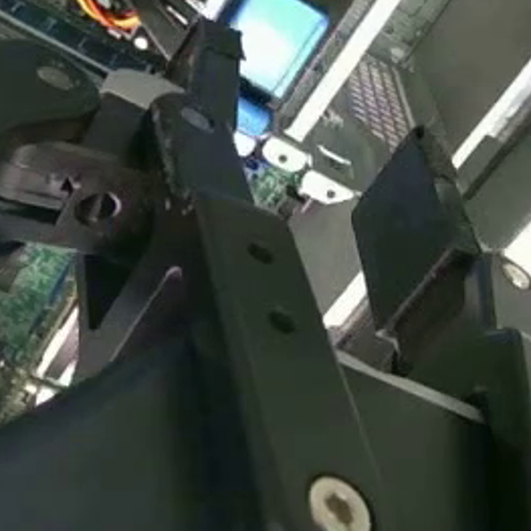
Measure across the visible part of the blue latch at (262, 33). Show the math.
Actual span ≈ 2.3 cm
Opposite edges: (234, 16), (306, 61)
Apparent span = √((306 - 234)² + (61 - 16)²) = 85 px
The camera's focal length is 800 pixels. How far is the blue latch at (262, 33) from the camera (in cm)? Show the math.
Depth = focal length × actual span / apparent span = 800 × 2.3 / 85 = 21.6 cm
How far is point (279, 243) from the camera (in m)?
0.094
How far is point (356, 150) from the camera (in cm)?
25.9
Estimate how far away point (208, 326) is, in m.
0.081
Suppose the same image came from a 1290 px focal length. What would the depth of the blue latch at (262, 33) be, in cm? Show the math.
Depth = focal length × actual span / apparent span = 1290 × 2.3 / 85 = 34.9 cm
